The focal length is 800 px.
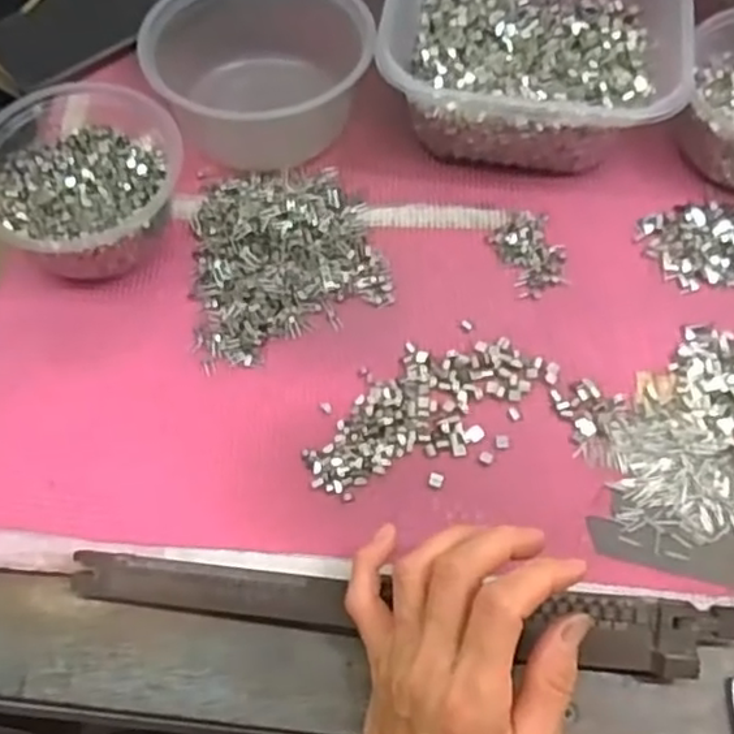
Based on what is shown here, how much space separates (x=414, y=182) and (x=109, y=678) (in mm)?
329

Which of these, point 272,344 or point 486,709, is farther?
point 272,344

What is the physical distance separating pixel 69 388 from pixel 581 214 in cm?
31.6

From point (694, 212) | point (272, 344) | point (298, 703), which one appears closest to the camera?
point (298, 703)

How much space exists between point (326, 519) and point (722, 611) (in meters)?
0.188

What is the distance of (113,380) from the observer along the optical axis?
0.435 meters

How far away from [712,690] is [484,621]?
145 millimetres

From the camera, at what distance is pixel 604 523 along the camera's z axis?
1.322 feet

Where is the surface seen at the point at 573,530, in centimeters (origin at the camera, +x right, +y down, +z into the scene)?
(10.1, 8.1, 40.1)

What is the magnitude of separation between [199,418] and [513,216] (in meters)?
0.222

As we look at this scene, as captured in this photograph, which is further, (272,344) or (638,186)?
(638,186)

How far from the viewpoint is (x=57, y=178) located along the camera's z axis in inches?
18.21

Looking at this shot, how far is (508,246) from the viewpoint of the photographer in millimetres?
475

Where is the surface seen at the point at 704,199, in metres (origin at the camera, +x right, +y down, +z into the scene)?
(0.202, -0.100, 0.495)

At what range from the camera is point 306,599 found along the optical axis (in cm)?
36.9

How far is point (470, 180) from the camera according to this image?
503 millimetres

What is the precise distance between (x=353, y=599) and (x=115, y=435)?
0.525 ft

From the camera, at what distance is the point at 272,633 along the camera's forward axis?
38.1 centimetres

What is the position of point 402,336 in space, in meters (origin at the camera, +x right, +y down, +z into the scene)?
(0.020, -0.017, 0.450)

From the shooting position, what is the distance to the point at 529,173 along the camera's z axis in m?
0.506

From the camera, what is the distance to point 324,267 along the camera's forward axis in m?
0.463

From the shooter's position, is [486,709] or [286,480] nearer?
[486,709]

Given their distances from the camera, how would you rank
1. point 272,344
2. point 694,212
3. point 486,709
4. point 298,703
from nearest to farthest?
1. point 486,709
2. point 298,703
3. point 272,344
4. point 694,212
